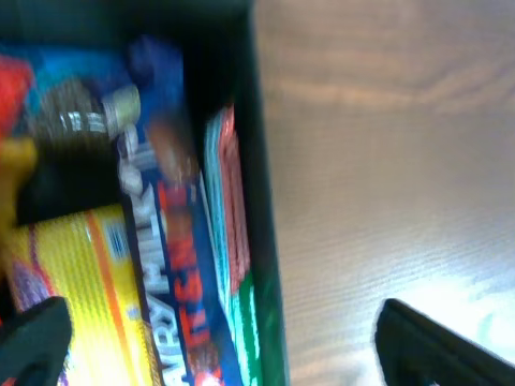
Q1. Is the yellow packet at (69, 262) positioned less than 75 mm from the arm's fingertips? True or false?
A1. True.

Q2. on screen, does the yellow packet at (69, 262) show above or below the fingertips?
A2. Above.

